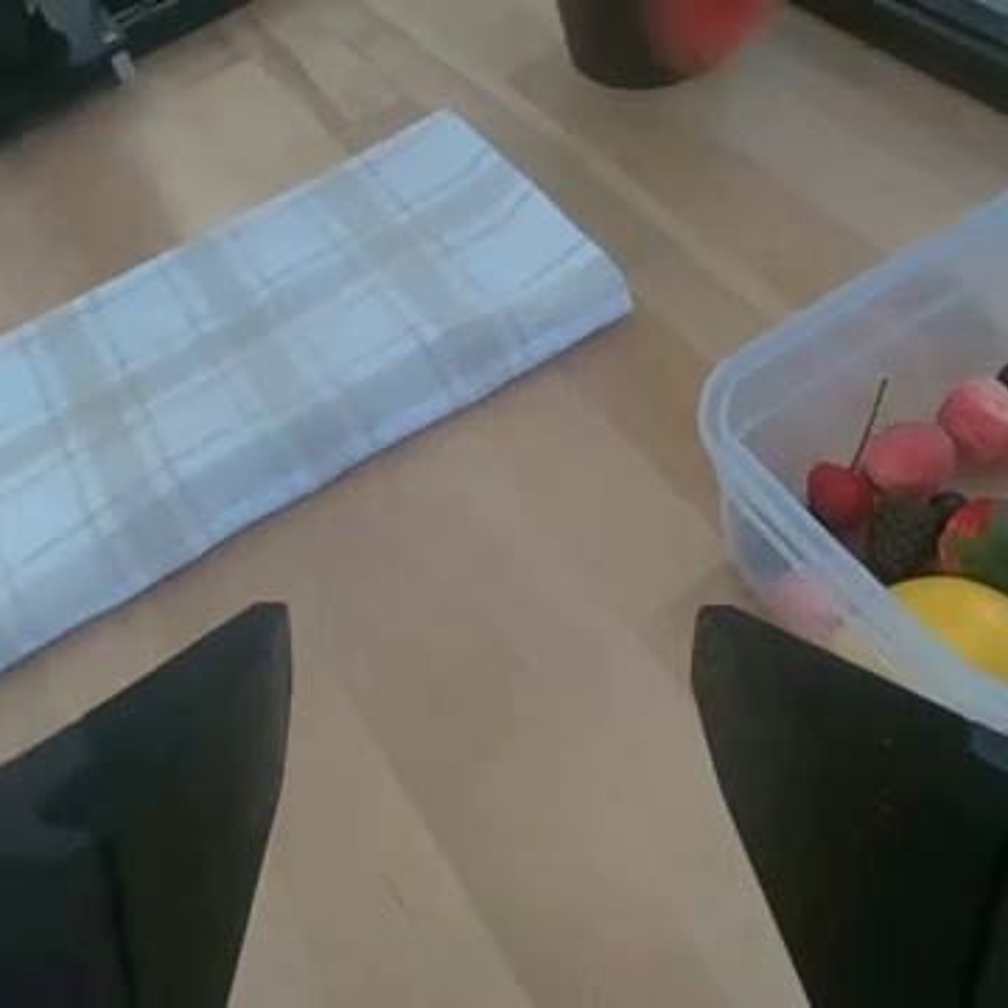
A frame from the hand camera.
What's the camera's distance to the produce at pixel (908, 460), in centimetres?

30.3 cm.

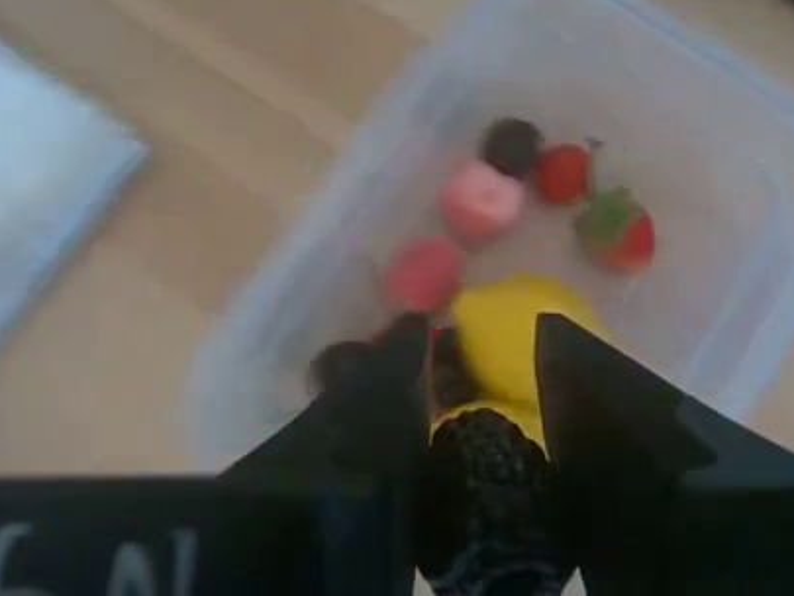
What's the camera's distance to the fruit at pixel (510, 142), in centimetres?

24.7 cm.

